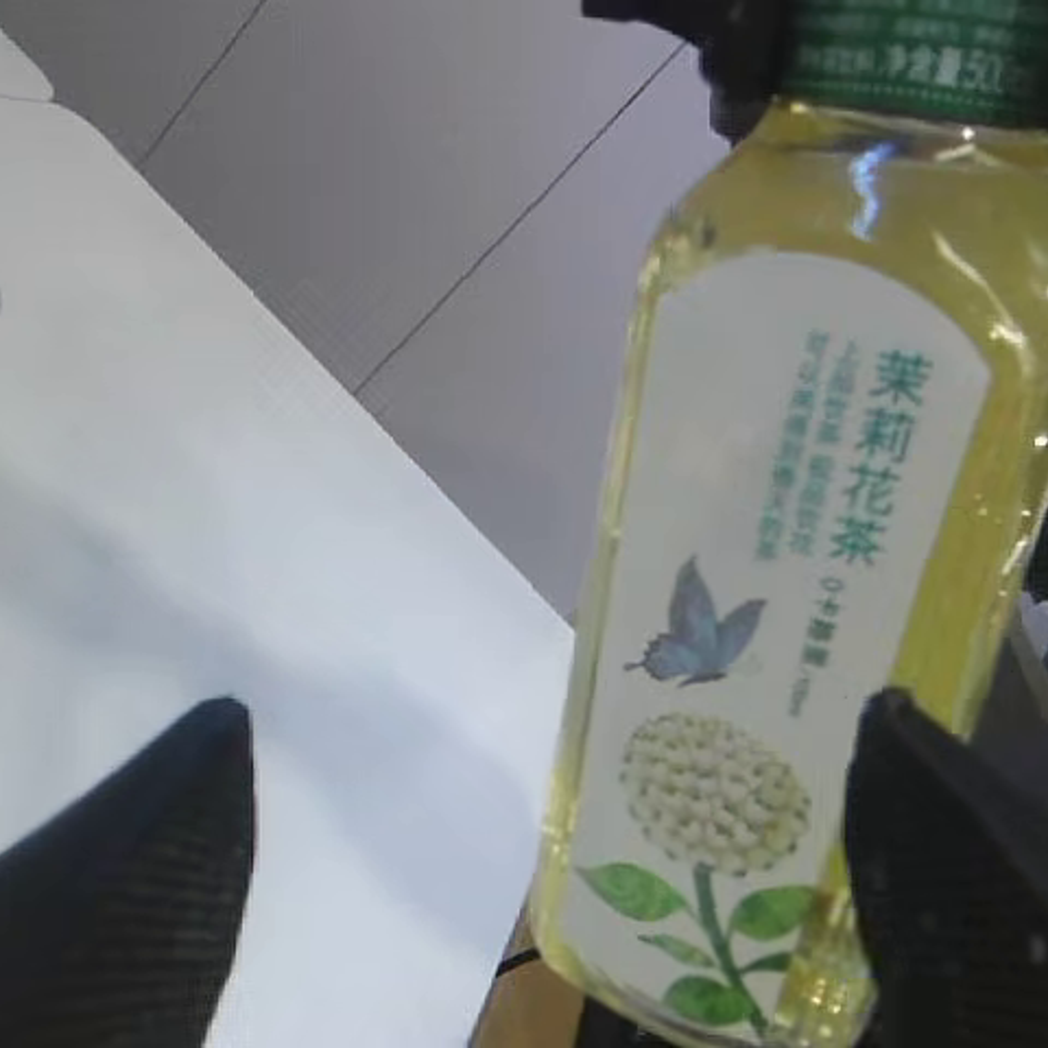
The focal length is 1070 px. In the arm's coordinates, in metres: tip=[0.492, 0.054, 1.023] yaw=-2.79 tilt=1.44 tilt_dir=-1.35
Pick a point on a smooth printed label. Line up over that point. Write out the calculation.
Smooth printed label: pixel (765, 656)
Spot straight below the gripper: below the picture
Error right in the picture ≈ 0.020 m
Error up in the picture ≈ 0.019 m
Picture right, in the arm's axes = (cos(yaw), sin(yaw)) = (cos(-2.79), sin(-2.79)) = (-0.939, -0.344)
Picture up, in the arm's axes = (-sin(yaw), cos(yaw)) = (0.344, -0.939)
Move = error right · picture right + error up · picture up = 0.020 · (-0.939, -0.344) + 0.019 · (0.344, -0.939) = (-0.012, -0.025) m
New position = tip + move = (0.492, 0.054) + (-0.012, -0.025) = (0.480, 0.029) m
Distance to move = √((-0.012)² + (-0.025)²) = 0.028 m
Lined up before moving (within 0.02 m)? 0.028 ≥ 0.02, so no
